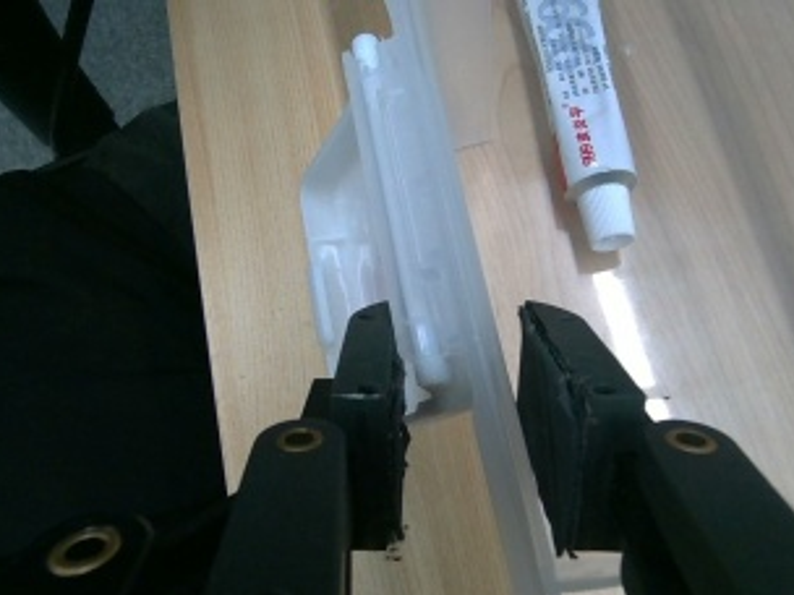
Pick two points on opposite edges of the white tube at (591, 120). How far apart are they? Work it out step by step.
Physical span ≈ 2.0 cm
Endpoints: (553, 128), (620, 114)
Apparent span = √((620 − 553)² + (128 − 114)²) = 68 px
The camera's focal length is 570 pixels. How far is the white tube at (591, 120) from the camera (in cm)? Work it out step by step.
Distance = focal length × physical span / apparent span = 570 × 2.0 / 68 = 16.8 cm
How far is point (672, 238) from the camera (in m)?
0.179
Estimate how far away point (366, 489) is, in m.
0.076
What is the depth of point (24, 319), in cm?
20.6
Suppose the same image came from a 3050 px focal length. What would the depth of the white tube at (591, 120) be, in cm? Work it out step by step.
Distance = focal length × physical span / apparent span = 3050 × 2.0 / 68 = 89.7 cm
